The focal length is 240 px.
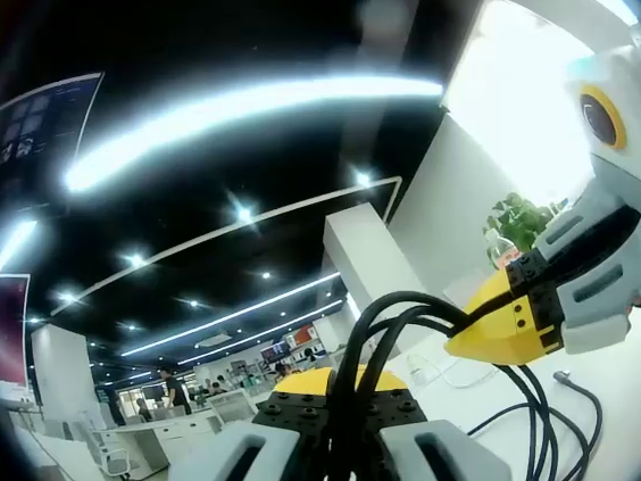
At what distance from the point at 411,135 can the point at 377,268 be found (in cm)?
184.8

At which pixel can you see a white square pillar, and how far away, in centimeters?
(360,251), 302.7 centimeters

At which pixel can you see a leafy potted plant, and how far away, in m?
(519, 221), 0.643 m

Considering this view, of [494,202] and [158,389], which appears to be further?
[158,389]

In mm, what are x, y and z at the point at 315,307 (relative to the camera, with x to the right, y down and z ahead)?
(-127, 1511, 5303)

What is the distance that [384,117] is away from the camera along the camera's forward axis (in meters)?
2.496

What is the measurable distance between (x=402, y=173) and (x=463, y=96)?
161.5 centimetres

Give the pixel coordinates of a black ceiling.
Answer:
(252, 41)

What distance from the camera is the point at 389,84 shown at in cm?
198.8

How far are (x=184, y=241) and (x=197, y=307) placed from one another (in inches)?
71.29

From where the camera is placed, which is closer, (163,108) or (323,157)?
(163,108)

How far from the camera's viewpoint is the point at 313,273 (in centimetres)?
486.7

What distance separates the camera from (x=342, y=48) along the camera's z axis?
168.0 centimetres

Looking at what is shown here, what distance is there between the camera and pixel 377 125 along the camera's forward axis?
2.579 meters

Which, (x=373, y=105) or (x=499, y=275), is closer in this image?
(x=499, y=275)

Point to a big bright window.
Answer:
(525, 98)

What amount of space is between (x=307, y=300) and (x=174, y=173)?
408.8 cm

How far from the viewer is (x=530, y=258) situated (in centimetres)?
8.9

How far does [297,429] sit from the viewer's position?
0.181 ft

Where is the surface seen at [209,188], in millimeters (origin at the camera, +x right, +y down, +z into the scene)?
(-1223, -578, 2409)

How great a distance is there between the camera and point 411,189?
3.562 meters
